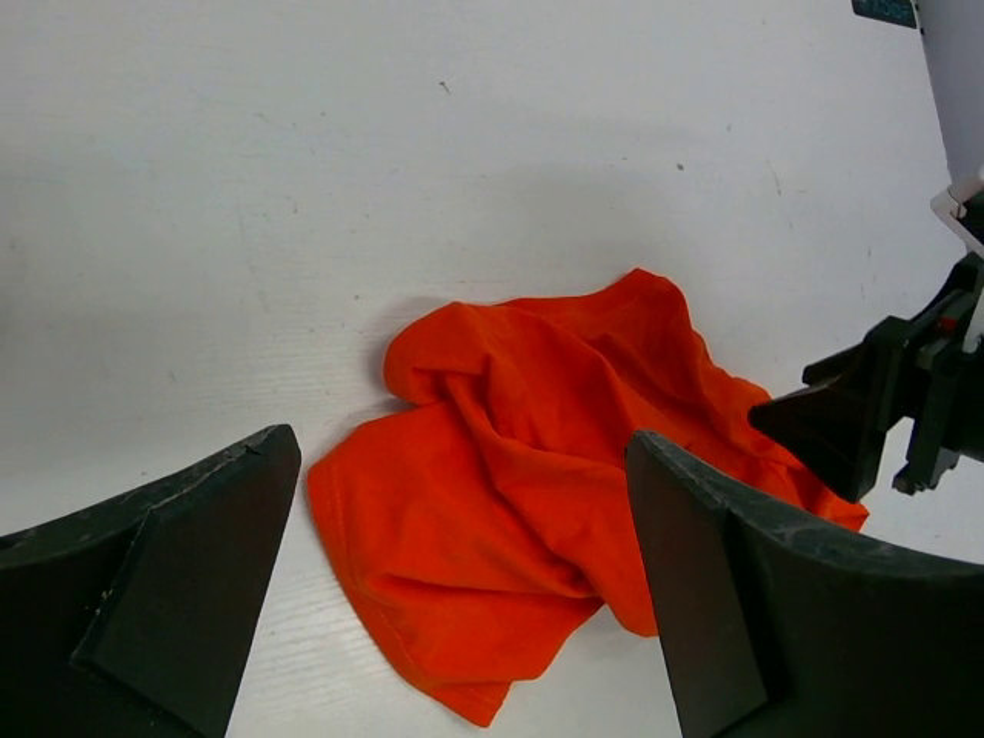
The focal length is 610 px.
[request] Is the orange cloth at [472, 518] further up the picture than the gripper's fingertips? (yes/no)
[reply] No
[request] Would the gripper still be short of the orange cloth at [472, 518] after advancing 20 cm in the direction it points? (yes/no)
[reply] No
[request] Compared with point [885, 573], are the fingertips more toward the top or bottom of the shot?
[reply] Top
